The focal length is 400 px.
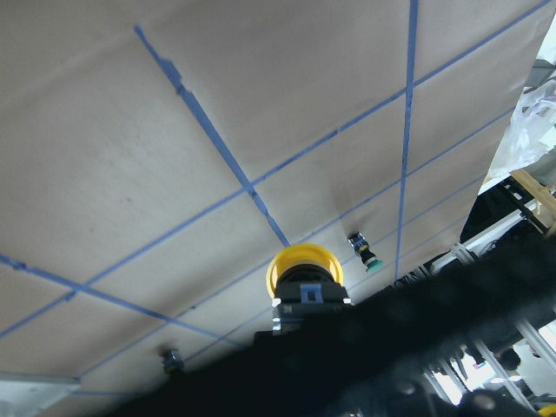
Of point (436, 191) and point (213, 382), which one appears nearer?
point (213, 382)

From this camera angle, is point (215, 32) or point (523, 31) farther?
point (523, 31)

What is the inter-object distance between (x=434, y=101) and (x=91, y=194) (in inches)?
17.95

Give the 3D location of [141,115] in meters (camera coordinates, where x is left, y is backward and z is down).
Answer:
(0.119, -0.343, -0.081)

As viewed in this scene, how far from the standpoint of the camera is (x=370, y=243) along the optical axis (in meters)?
0.907

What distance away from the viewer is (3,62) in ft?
0.849

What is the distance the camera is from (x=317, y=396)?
143 millimetres

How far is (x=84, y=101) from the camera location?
30.8 cm

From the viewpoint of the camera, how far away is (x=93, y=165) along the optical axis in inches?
14.15

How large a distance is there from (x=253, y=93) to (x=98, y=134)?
0.144m

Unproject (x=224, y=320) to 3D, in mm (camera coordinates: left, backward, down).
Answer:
(115, -830, 226)

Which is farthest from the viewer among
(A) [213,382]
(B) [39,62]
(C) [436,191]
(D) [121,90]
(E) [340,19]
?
(C) [436,191]

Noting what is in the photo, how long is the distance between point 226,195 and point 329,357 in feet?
1.201

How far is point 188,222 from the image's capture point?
0.498 meters

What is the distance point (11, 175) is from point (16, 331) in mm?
273

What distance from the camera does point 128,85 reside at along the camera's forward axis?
316mm

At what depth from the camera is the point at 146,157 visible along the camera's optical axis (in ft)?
1.256

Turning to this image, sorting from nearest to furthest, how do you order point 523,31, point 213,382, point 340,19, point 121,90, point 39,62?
point 213,382 < point 39,62 < point 121,90 < point 340,19 < point 523,31

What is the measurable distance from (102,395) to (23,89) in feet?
2.422

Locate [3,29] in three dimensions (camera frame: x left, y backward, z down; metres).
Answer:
(0.170, -0.244, -0.111)

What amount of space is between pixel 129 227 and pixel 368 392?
37.3 centimetres

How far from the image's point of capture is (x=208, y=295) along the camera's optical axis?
0.698 meters

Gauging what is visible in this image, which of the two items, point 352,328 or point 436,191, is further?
point 436,191
